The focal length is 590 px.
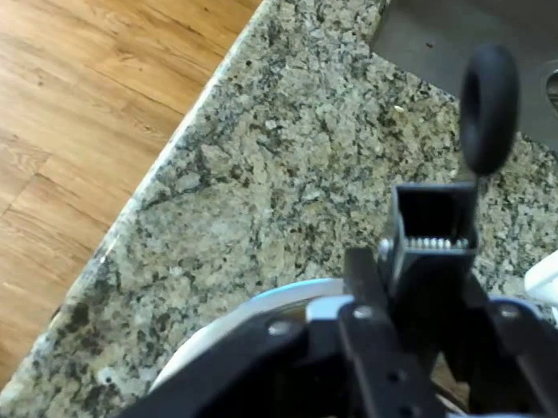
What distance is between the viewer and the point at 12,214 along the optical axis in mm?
1216

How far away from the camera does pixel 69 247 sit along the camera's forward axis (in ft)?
3.975

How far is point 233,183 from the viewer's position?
40.5 cm

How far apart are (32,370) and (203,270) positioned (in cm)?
11.2

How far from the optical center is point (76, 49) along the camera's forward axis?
142.5 centimetres

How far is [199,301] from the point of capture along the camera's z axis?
0.364 m

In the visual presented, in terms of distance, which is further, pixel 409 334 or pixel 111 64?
pixel 111 64

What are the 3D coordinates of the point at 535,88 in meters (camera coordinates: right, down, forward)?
(0.332, -0.156, 0.754)

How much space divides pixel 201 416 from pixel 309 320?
0.043 meters

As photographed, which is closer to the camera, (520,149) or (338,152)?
(338,152)

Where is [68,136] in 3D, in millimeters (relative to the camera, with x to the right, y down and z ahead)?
(-469, -161, 1322)

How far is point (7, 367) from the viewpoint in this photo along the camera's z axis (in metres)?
1.088

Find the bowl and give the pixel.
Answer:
[214, 333]

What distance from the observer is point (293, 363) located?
11.3 centimetres

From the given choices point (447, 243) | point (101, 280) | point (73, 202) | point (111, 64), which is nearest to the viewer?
point (447, 243)

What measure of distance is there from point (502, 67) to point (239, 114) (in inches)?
12.78

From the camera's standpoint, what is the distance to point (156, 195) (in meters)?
0.388

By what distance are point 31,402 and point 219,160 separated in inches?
7.47
